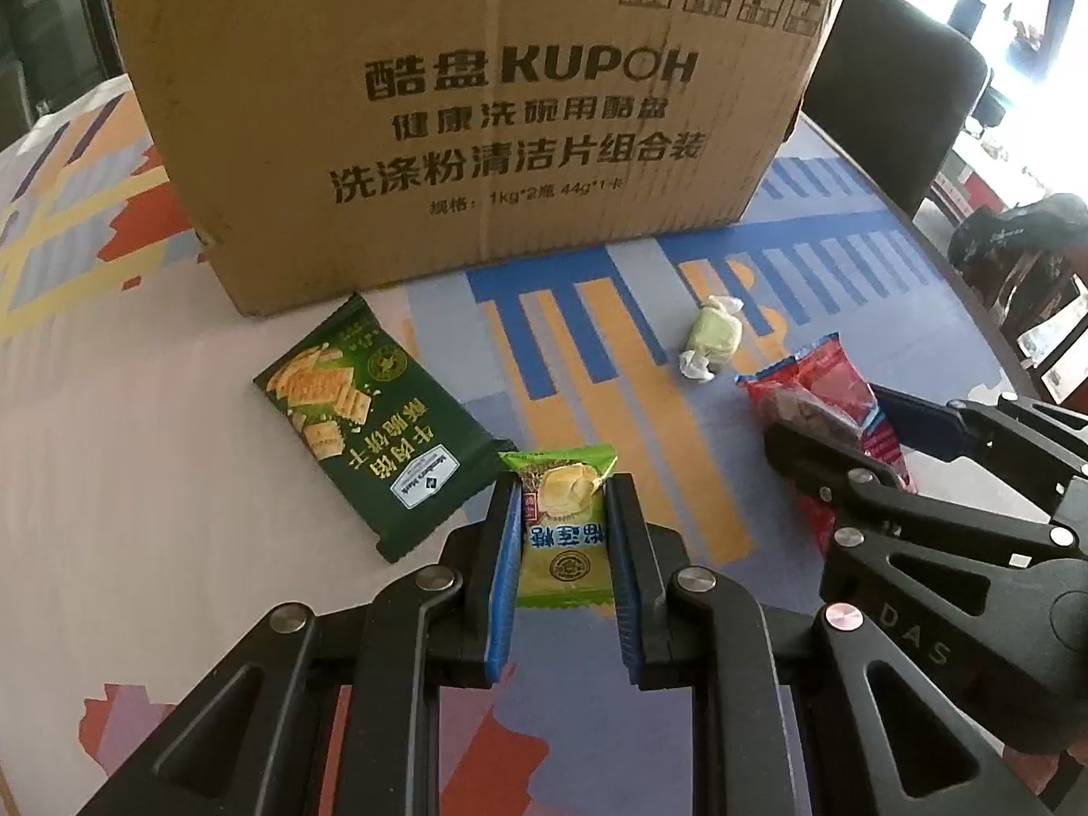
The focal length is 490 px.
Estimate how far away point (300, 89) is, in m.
0.10
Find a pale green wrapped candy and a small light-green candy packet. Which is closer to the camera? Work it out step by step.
Pale green wrapped candy: pixel (713, 336), depth ≈ 17.5 cm
Small light-green candy packet: pixel (561, 539), depth ≈ 10.7 cm
Comparison: 10.7 < 17.5
Answer: small light-green candy packet
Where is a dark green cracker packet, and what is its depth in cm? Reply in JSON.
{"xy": [363, 412], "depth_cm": 14.3}
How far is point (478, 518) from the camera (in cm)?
14.1
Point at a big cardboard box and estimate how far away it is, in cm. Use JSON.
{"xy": [490, 102], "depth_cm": 12.6}
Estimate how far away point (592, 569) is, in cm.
10.5
